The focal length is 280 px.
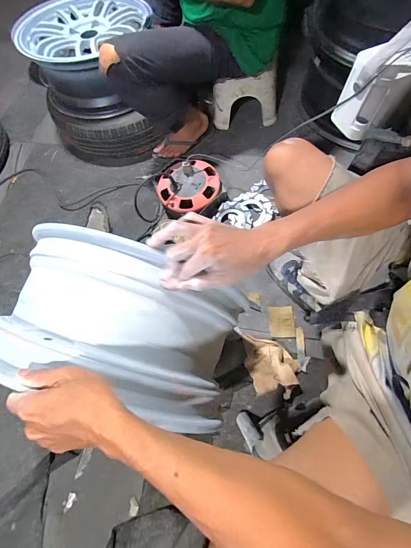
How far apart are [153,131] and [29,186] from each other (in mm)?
511

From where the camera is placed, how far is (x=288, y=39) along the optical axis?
0.967m

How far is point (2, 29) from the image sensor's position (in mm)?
1155

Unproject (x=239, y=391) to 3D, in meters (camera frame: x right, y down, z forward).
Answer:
(0.082, 0.263, 0.750)

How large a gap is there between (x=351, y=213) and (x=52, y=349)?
1.435 feet

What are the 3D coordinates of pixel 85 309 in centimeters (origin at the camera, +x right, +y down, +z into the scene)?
(-17.0, 4.1, 42.2)

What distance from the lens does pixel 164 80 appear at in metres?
0.672

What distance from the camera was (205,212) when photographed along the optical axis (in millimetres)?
883

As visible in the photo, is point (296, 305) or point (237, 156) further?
point (237, 156)

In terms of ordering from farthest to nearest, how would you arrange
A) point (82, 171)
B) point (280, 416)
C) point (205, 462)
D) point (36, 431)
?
point (82, 171), point (280, 416), point (36, 431), point (205, 462)

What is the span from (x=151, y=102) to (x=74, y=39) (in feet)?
1.068

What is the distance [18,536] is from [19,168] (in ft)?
3.426

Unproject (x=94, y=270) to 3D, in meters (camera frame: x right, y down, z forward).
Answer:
(-0.161, -0.013, 0.423)

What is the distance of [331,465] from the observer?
42.5 centimetres

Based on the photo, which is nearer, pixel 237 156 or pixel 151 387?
pixel 151 387

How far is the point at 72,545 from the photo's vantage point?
28.71 inches

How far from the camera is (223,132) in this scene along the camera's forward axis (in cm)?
99.6

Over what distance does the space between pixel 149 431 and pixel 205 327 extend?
187 millimetres

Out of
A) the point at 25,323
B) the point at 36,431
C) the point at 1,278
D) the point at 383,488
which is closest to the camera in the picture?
the point at 36,431

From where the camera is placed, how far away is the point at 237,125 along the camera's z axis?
0.961 metres

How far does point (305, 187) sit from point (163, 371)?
0.373 metres

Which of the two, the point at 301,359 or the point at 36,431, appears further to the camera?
the point at 301,359
